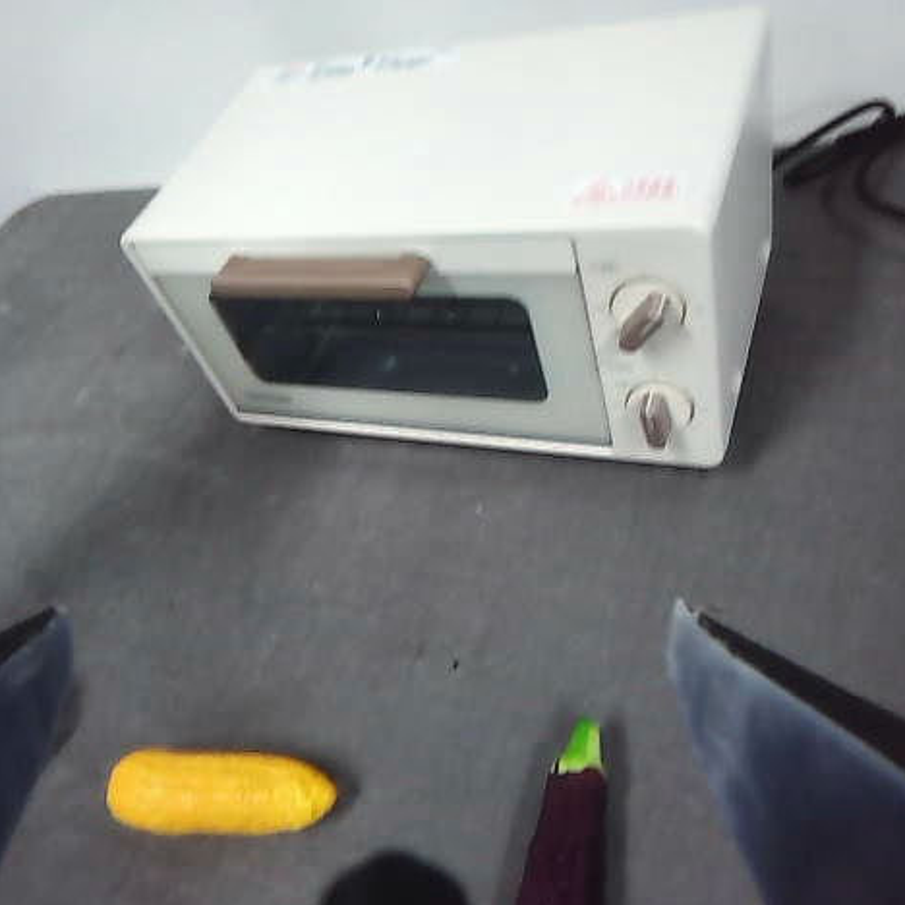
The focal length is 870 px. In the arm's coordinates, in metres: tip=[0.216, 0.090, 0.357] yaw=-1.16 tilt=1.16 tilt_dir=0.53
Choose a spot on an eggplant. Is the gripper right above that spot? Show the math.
Eggplant: pixel (569, 851)
Where the gripper would land: below the image
Error right in the image ≈ 0.009 m
Error up in the image ≈ 0.080 m
Image right, in the arm's axes = (cos(yaw), sin(yaw)) = (cos(-1.16), sin(-1.16)) = (0.399, -0.917)
Image up, in the arm's axes = (-sin(yaw), cos(yaw)) = (0.917, 0.399)
Move = error right × image right + error up × image up = 0.009 × (0.399, -0.917) + 0.080 × (0.917, 0.399) = (0.077, 0.024) m
New position = tip + move = (0.216, 0.090) + (0.077, 0.024) = (0.293, 0.114) m
Distance to move = √(0.077² + 0.024²) = 0.081 m
Lined up (within 0.02 m)? 0.081 ≥ 0.02, so no
